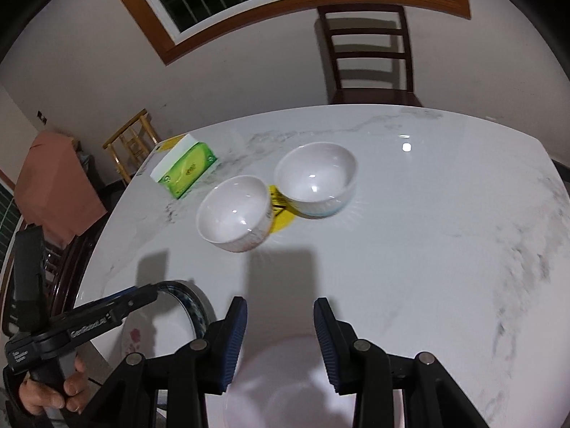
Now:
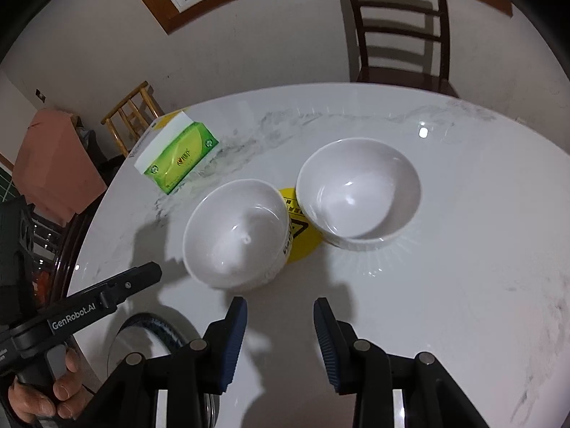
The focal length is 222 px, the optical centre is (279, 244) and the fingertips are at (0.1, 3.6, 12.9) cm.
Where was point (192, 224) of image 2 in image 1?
[203, 208]
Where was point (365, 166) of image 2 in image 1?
[324, 163]
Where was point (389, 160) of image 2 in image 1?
[339, 156]
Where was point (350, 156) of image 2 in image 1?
[312, 156]
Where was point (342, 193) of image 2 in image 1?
[308, 183]
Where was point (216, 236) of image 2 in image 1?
[219, 219]
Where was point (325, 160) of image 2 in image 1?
[294, 160]
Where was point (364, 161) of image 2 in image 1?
[322, 159]
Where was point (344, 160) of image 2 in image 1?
[308, 160]
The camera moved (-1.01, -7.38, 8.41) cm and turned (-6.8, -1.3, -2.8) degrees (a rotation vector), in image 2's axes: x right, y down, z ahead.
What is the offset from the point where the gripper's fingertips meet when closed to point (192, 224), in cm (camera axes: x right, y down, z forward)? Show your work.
Match in image 1: (203, 208)
Lens distortion: small
With the camera's turn undone = (203, 208) rotated by (6.8, 1.3, 2.8) degrees = (209, 177)
Shift in y = 177 - 224 = -47 px
Pixels from centre = 177 - 244 = -67 px
Depth = (focal length × move down - pixels from centre × move ahead) / shift = (222 × (-7.38) - (-67) × 8.41) / (-47) = (-1638.36 - (-563.47)) / (-47) = -1074.89 / (-47) = 22.9 cm
Right of the camera ≈ -9.5 cm
Down from the camera ≈ -2.1 cm
Offset = (right, down, depth) - fingertips = (-9.5, -2.1, 22.9) - (0.1, 3.6, 12.9) = (-9.6, -5.7, 10.0) cm
Between the fingers? no
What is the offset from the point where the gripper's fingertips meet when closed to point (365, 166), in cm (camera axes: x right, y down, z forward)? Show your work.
Match in image 1: (324, 163)
Lens distortion: significant, but it mostly cancels in the depth
With the camera's turn undone = (324, 163) rotated by (6.8, 1.3, 2.8) degrees = (337, 134)
Shift in y = 134 - 166 = -32 px
Pixels from centre = 134 - 244 = -110 px
Depth = (focal length × move down - pixels from centre × move ahead) / shift = (222 × (-7.38) - (-110) × 8.41) / (-32) = (-1638.36 - (-925.1)) / (-32) = -713.26 / (-32) = 22.3 cm
Right of the camera ≈ 9.6 cm
Down from the camera ≈ -8.6 cm
Offset = (right, down, depth) - fingertips = (9.6, -8.6, 22.3) - (0.1, 3.6, 12.9) = (9.5, -12.2, 9.4) cm
Between the fingers? no
